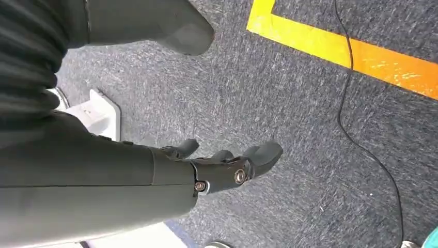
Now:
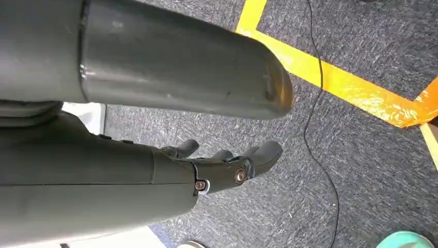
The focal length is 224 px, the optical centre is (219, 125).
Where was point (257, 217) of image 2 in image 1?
[285, 213]
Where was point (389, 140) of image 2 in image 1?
[433, 117]
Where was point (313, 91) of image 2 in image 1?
[340, 72]
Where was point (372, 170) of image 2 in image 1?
[414, 153]
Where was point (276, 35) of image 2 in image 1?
[293, 16]
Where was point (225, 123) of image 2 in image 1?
[245, 116]
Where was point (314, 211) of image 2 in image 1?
[348, 203]
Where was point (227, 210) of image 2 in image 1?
[252, 207]
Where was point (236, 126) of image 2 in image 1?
[256, 119]
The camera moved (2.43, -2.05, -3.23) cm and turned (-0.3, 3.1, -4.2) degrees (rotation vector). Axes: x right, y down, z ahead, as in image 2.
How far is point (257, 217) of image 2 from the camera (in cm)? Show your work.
Match in image 1: (285, 213)
Lens distortion: small
Corrected for the turn = (285, 213) rotated by (0.3, -3.1, 4.2) degrees = (265, 215)
Parallax in x = 265 - 257 = 8 px, too small to triangulate
Depth ≈ 81.2 cm
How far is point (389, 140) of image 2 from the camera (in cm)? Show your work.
Match in image 1: (433, 117)
Lens distortion: small
Corrected for the turn = (433, 117) rotated by (0.3, -3.1, 4.2) degrees = (411, 131)
Parallax in x = 411 - 389 = 22 px
Pixels from centre = 411 - 219 = 192 px
Depth = (focal length × move right - pixels from centre × move ahead) / parallax = (224 × 2.43 - 192 × (-3.23)) / 22 = (544.32 - (-620.16)) / 22 = 1164.48 / 22 = 52.9 cm
